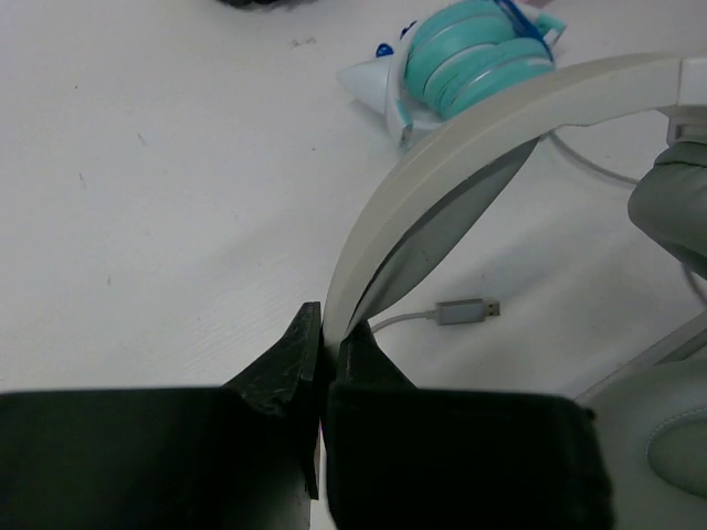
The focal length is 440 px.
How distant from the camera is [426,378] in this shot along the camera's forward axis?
0.323 m

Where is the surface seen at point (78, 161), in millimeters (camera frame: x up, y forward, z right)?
(98, 394, -252)

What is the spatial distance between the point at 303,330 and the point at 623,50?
0.422 m

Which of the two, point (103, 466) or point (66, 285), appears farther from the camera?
point (66, 285)

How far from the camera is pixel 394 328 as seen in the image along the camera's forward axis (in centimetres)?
33.3

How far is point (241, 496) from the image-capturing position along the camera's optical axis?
45 millimetres

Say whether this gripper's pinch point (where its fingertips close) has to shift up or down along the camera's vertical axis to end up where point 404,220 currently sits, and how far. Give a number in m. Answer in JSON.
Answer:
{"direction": "up", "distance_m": 0.027}

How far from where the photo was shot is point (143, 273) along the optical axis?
1.184 ft

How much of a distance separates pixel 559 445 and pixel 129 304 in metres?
0.380

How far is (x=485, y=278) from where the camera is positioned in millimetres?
338

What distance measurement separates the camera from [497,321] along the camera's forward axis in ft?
1.079

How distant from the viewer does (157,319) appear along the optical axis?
1.148ft

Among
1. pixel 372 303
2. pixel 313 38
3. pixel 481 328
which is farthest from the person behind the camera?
pixel 313 38

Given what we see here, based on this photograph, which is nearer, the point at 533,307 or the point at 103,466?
the point at 103,466

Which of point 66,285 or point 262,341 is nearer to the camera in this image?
point 262,341

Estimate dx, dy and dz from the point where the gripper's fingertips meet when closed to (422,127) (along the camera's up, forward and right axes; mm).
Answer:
(117, 157, 55)

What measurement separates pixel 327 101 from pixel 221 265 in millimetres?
174

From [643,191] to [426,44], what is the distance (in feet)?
0.804

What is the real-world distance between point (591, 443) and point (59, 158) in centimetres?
47.9

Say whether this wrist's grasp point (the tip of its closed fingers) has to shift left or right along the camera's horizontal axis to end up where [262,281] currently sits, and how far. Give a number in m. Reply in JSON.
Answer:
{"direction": "left", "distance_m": 0.068}

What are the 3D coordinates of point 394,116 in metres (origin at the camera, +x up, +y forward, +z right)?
(0.111, 0.314, 0.030)

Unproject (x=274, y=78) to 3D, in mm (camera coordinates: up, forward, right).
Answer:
(176, 400, -73)

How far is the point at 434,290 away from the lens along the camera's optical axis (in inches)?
13.32

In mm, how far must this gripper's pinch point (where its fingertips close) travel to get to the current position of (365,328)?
36

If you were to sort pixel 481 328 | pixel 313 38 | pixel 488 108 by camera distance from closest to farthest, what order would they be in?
1. pixel 488 108
2. pixel 481 328
3. pixel 313 38

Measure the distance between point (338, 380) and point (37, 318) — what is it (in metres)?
0.380

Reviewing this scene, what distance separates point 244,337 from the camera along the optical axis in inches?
13.41
